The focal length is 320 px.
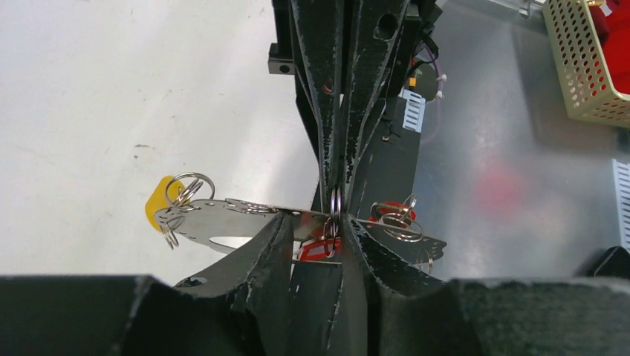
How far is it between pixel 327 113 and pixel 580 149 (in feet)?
1.916

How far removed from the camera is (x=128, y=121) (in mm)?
418

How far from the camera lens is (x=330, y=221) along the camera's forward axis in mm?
142

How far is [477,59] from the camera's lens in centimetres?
55.9

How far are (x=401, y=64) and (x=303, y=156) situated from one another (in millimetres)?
276

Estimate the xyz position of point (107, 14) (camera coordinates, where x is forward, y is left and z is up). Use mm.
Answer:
(471, 313, 247)

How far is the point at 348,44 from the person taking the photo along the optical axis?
13.0 cm

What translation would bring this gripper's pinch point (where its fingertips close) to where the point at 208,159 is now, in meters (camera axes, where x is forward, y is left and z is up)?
(0.268, 0.142, 0.046)

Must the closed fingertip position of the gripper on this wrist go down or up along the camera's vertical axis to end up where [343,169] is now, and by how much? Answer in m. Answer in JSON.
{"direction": "up", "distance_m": 0.023}

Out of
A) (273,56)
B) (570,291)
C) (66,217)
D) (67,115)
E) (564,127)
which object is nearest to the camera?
(570,291)

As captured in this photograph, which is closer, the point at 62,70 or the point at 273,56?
the point at 273,56

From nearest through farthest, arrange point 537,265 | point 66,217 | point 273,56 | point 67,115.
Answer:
point 273,56 < point 66,217 < point 67,115 < point 537,265

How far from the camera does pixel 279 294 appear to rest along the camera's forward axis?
0.099 m

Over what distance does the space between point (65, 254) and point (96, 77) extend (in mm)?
236

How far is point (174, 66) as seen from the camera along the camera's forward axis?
0.457 meters

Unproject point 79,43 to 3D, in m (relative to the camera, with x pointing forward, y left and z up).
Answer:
(0.447, 0.336, 0.194)

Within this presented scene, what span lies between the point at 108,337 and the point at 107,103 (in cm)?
48.5

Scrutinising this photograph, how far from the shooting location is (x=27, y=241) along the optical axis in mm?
352

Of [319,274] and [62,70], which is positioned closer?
[319,274]

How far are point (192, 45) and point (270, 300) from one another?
0.486 m

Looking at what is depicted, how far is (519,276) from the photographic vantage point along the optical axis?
1.407 ft

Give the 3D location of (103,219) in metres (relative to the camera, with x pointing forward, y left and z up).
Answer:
(0.372, 0.251, -0.045)

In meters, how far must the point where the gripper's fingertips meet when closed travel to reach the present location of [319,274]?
0.255

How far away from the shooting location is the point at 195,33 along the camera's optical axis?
1.577 feet

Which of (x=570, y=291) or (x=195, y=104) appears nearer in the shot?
(x=570, y=291)

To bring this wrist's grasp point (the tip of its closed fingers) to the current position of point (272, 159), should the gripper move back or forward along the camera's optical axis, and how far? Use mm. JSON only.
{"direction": "forward", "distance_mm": 281}

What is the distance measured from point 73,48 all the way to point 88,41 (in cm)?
2.2
